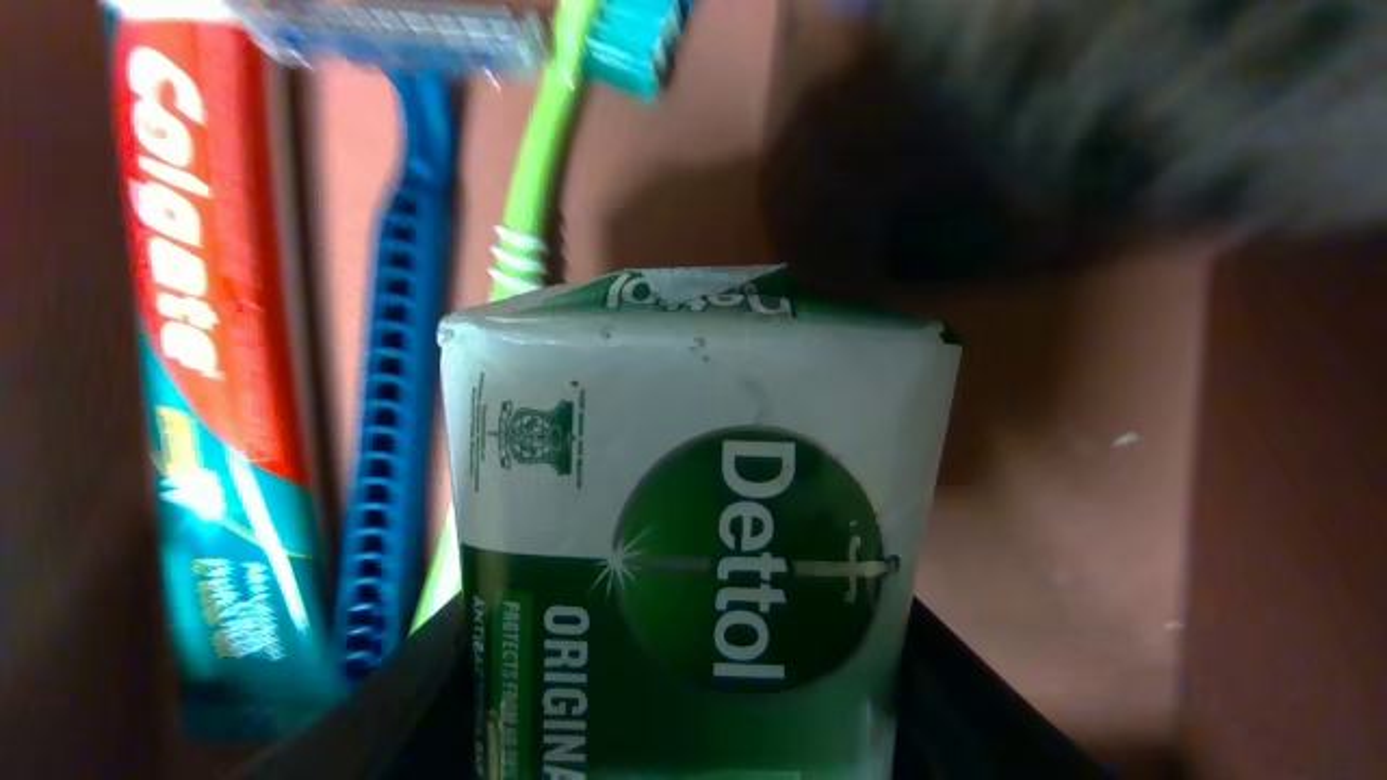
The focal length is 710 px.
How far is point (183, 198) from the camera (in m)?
0.107
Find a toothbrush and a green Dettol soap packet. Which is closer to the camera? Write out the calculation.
Toothbrush: pixel (618, 35), depth ≈ 10.4 cm
Green Dettol soap packet: pixel (701, 412), depth ≈ 6.8 cm
Depths: 6.8 < 10.4
Closer: green Dettol soap packet
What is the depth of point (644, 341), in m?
0.068
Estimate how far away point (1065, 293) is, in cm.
11.4
